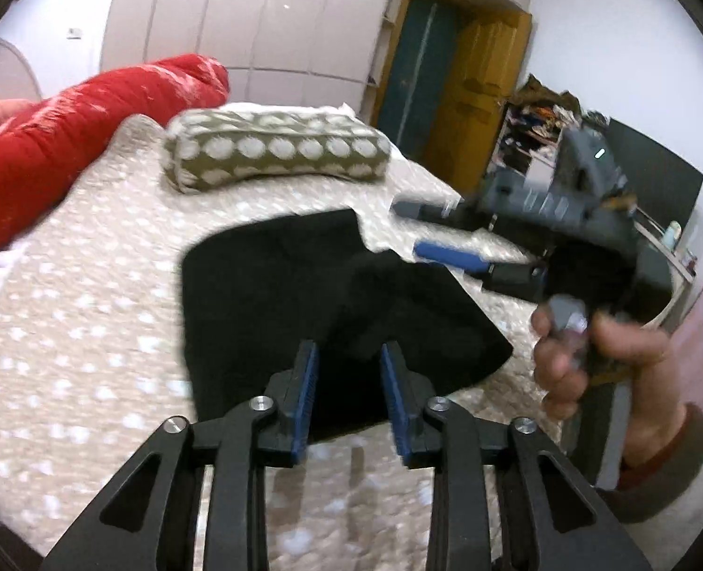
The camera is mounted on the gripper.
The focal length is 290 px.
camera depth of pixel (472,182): 2.49m
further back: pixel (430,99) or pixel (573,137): Pixel (430,99)
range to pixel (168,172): 0.36m
